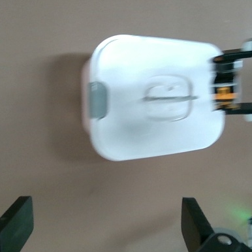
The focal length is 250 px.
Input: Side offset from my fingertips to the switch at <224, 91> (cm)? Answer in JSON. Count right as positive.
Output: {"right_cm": 14.2}
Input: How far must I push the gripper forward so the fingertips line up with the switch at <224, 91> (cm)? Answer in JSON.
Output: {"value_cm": 17.0}
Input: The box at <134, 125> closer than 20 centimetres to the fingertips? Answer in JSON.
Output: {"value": false}
